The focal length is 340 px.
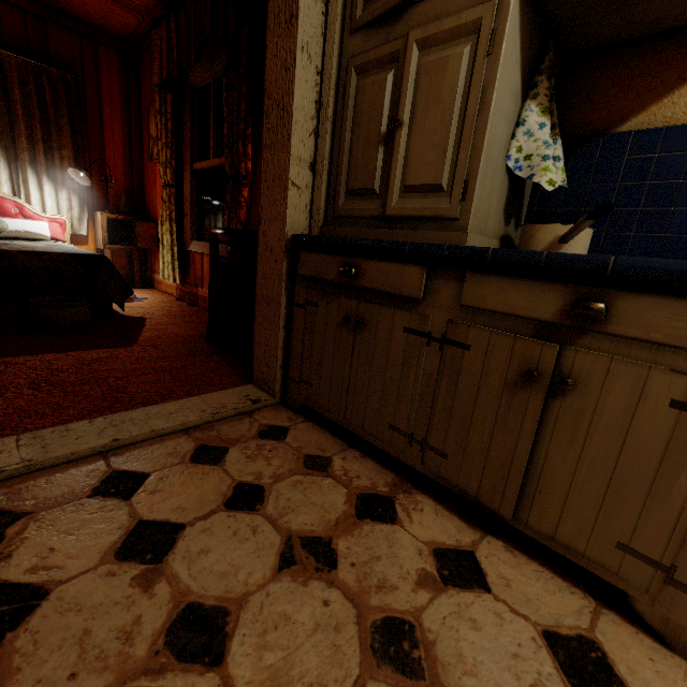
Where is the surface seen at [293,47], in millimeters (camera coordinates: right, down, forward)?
(-193, -1146, 1331)

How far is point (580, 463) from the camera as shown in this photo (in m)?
0.82

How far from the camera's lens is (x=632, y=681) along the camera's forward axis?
2.25ft

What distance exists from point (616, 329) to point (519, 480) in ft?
1.46

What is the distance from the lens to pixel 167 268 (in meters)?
3.96

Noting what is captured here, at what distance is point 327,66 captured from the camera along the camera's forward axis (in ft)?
4.63

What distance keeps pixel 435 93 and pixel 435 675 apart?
1.53 m

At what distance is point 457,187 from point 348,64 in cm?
74

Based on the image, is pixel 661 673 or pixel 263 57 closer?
pixel 661 673

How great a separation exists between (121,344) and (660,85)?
2.94 meters

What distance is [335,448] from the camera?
138 cm

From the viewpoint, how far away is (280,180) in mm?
1477

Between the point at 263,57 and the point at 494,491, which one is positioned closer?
the point at 494,491

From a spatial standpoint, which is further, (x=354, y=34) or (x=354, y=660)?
(x=354, y=34)

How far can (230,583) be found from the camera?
79cm

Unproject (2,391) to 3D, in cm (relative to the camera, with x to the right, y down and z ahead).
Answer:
(-152, 21, 153)

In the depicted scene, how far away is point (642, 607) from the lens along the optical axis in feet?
2.55

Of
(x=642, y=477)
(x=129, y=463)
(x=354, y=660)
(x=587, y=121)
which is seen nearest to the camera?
(x=354, y=660)

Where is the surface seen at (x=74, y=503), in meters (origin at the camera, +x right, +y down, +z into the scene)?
(-0.75, 0.45, 0.96)

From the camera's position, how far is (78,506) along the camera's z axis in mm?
958

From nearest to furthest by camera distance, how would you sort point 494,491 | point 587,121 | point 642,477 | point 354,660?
point 354,660 < point 642,477 < point 494,491 < point 587,121

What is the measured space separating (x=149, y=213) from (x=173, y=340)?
2956 mm

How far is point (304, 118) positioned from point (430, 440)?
1.35m
